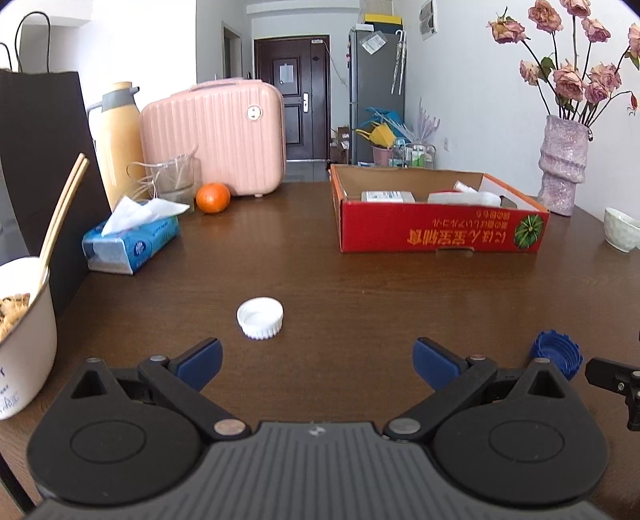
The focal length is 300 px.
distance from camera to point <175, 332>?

Its depth is about 25.7 cm.

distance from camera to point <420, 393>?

Its depth is about 19.8 cm.

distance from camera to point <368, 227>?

Its depth is about 36.2 cm.

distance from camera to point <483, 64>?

Its depth is about 110.9 cm.

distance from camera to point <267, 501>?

Its depth is about 3.8 cm.

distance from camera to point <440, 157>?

Its depth is about 190.2 cm.

